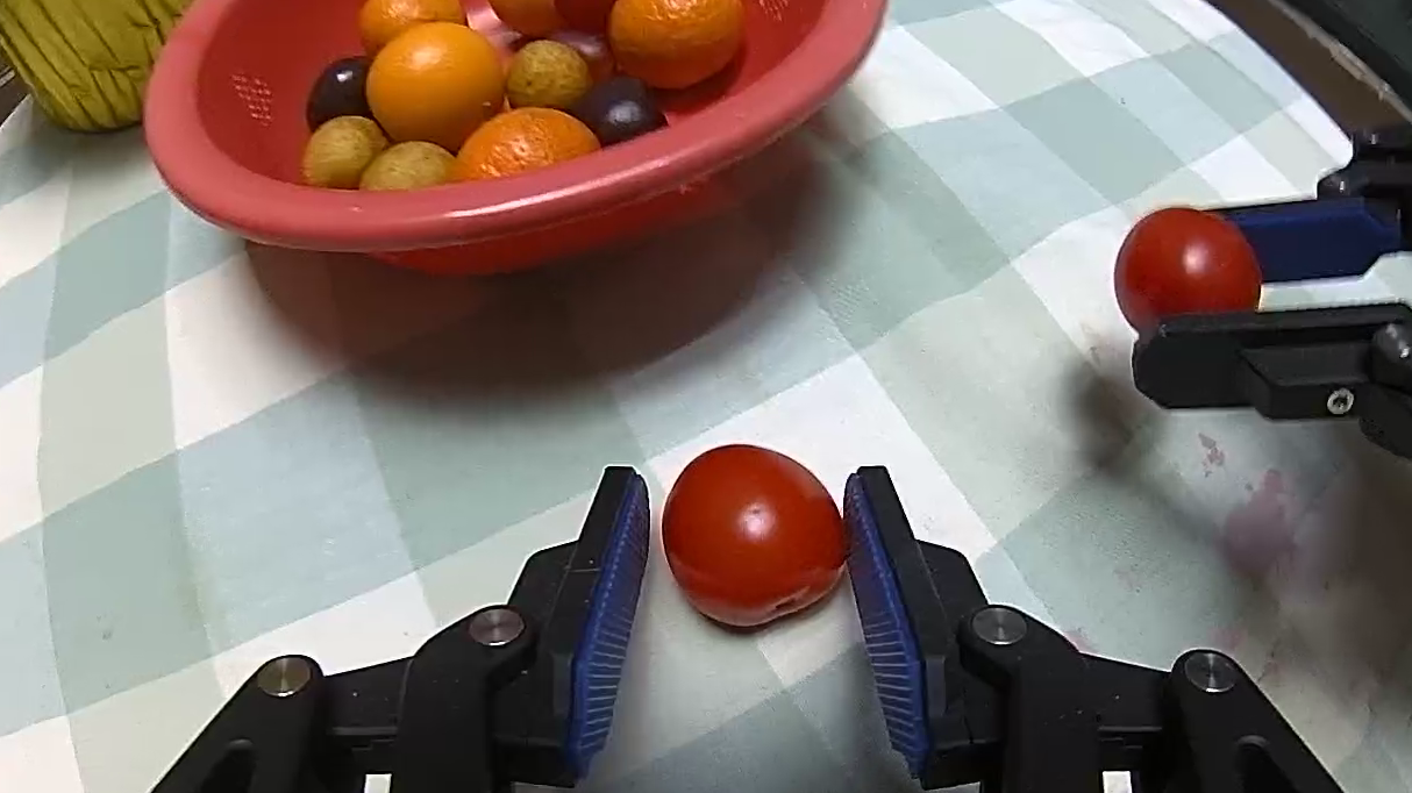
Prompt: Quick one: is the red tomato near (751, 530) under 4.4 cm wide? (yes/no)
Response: Yes.

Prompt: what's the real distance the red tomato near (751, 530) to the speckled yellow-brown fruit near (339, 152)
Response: 13.9 cm.

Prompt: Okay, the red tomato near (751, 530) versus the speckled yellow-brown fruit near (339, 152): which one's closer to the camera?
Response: The red tomato.

